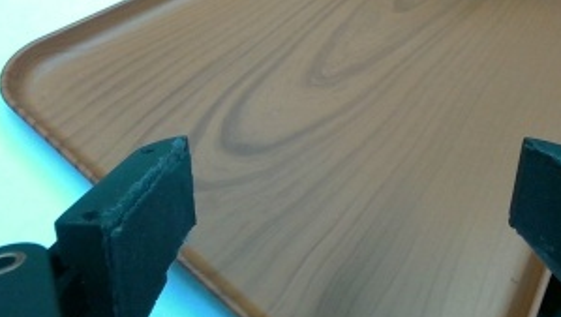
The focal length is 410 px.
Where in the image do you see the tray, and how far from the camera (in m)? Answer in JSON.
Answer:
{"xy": [342, 68], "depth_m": 0.247}

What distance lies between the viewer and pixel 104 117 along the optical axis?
0.215 m

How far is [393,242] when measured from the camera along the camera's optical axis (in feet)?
0.602

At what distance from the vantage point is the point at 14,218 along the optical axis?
183 millimetres

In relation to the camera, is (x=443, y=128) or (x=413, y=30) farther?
(x=413, y=30)

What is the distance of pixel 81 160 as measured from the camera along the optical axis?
19.9cm

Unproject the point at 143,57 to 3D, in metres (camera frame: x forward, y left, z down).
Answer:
(0.241, 0.079, -0.059)

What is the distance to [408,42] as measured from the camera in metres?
0.267

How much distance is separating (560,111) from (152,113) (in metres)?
0.241

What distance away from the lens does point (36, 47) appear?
227 millimetres

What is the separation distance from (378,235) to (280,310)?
5.5 cm

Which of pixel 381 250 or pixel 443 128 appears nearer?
pixel 381 250

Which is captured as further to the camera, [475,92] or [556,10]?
[556,10]

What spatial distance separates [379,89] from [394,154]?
48 mm

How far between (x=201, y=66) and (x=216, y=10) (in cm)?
5.5

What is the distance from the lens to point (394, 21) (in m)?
0.278

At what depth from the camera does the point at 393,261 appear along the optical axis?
0.586 feet

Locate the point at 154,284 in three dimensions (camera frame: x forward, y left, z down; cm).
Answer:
(8.3, 2.4, 2.4)
